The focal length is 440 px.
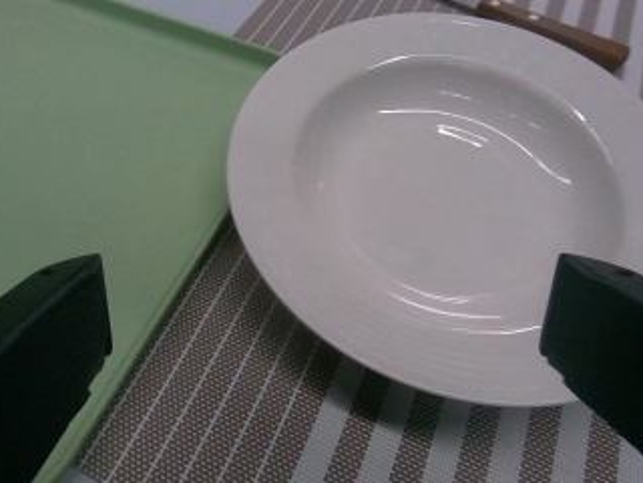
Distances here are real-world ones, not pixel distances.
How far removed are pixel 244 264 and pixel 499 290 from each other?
0.392 feet

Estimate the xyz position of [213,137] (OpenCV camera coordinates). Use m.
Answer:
(-0.062, -0.060, 0.247)

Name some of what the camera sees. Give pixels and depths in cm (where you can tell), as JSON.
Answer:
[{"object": "plate", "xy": [461, 190], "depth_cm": 23.5}, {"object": "tray", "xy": [9, 129], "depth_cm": 23.5}, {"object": "knife handle", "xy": [551, 29]}]

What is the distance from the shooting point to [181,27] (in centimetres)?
27.8

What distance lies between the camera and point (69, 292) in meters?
0.072

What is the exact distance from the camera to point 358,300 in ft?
0.592

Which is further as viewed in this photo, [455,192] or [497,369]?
[455,192]

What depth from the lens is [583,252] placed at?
8.48 inches

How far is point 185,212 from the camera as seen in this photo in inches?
8.72

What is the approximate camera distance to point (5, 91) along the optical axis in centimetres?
24.8

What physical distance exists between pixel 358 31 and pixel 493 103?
3.38 inches

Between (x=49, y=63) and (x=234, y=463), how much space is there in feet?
0.860

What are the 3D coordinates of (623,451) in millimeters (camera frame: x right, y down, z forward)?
(123, 86, 189)

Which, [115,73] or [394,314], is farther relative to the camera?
[115,73]

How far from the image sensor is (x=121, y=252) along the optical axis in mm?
207

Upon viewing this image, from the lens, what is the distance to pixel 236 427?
17.4 cm

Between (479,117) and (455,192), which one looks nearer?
(455,192)

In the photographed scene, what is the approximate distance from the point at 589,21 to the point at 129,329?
1.224 ft
